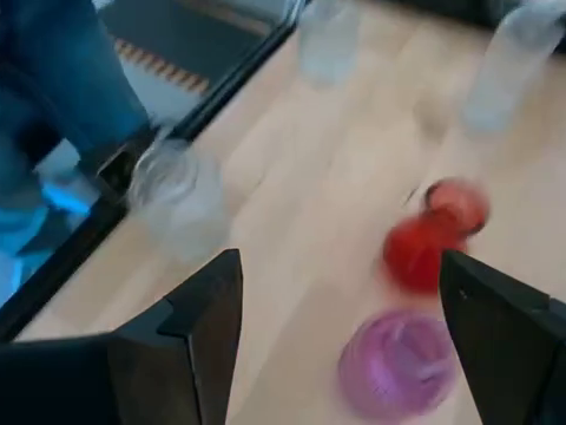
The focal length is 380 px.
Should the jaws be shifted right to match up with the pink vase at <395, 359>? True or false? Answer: True
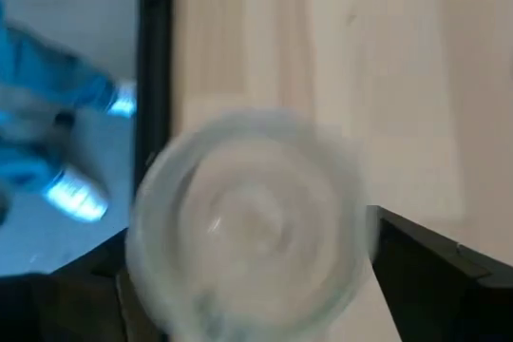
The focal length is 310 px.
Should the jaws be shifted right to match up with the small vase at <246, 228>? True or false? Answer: False
